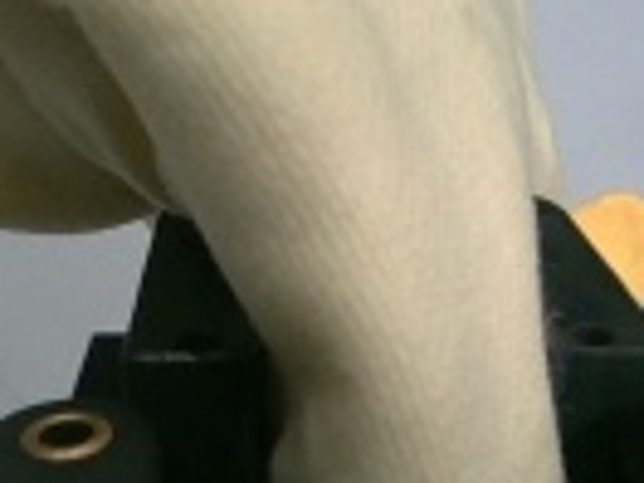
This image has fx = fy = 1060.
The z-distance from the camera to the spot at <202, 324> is 3.5in.
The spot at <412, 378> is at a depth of 2.9in.
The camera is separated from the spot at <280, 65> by 2.9in.
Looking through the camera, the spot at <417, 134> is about 3.1in away.
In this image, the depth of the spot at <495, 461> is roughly 3.0in.
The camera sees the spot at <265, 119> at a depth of 2.9in.
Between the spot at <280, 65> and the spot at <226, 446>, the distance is 1.2in.
